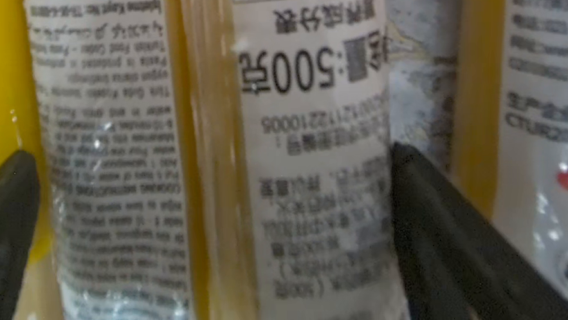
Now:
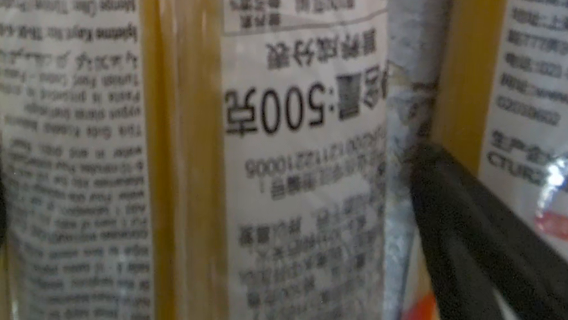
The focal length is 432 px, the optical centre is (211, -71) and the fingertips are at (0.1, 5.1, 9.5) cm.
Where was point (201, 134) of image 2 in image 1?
[220, 93]
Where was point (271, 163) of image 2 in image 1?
[285, 121]
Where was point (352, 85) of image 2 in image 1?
[357, 48]
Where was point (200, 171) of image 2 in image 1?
[221, 127]
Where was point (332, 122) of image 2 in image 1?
[342, 84]
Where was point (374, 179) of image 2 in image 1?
[387, 141]
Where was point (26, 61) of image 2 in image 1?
[69, 36]
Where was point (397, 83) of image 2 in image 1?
[417, 57]
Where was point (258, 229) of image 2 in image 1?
[277, 182]
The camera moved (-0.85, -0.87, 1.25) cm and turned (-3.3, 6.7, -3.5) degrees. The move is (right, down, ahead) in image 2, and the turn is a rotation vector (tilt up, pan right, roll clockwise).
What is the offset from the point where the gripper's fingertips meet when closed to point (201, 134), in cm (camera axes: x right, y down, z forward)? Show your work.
Match in image 1: (220, 93)
Lens distortion: small
Corrected for the turn = (220, 93) rotated by (3.3, -6.7, 3.5) degrees = (161, 65)
Parallax in y = 65 - 134 = -69 px
Pixels from centre = 65 - (-71) = 136 px
Depth = (focal length × move down - pixels from centre × move ahead) / parallax = (432 × (-0.87) - 136 × 1.25) / (-69) = (-375.84 - 170) / (-69) = -545.84 / (-69) = 7.9 cm
Right of the camera ≈ -0.2 cm
Down from the camera ≈ 3.5 cm
Offset = (right, down, depth) - fingertips = (-0.2, 3.5, 7.9) - (0.1, 5.1, 9.5) = (-0.3, -1.6, -1.6) cm
Between the fingers? no
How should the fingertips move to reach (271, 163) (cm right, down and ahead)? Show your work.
Match in image 1: (285, 121)
Lens distortion: small
Corrected for the turn = (285, 121) rotated by (3.3, -6.7, 3.5) degrees = (222, 92)
Parallax in y = 92 - 163 = -71 px
Pixels from centre = 92 - (-71) = 163 px
Depth = (focal length × move down - pixels from centre × move ahead) / parallax = (432 × (-0.87) - 163 × 1.25) / (-71) = (-375.84 - 203.75) / (-71) = -579.59 / (-71) = 8.2 cm
Right of the camera ≈ 1.1 cm
Down from the camera ≈ 4.1 cm
Offset = (right, down, depth) - fingertips = (1.1, 4.1, 8.2) - (0.1, 5.1, 9.5) = (1.0, -1.0, -1.3) cm
Between the fingers? maybe
